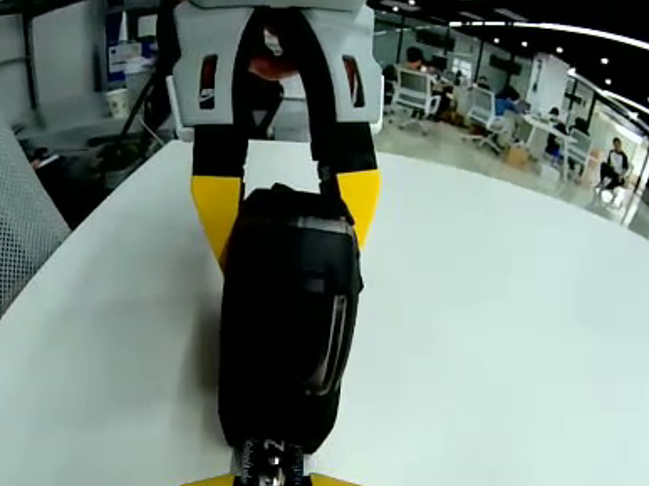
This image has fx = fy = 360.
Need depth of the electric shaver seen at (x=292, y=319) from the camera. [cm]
About 10.9 centimetres

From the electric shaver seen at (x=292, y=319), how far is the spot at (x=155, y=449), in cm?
About 8.4 centimetres

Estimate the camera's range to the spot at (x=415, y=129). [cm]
About 405.8 centimetres

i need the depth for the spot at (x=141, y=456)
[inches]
About 4.3 inches

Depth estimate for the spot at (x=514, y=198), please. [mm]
About 476 millimetres

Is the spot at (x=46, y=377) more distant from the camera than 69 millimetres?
Yes

